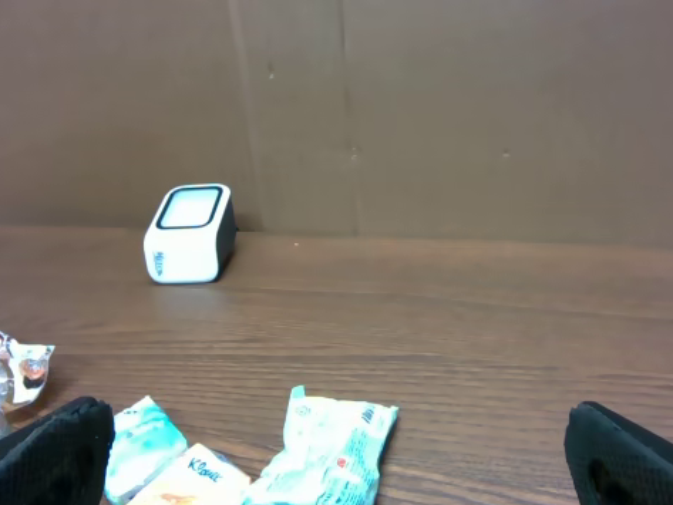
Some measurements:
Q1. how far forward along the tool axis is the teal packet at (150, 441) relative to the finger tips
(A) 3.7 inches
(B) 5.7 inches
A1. B

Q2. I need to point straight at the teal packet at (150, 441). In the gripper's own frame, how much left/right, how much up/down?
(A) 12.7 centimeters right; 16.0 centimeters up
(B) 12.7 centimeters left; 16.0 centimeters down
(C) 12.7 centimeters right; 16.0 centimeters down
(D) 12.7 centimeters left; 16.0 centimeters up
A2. B

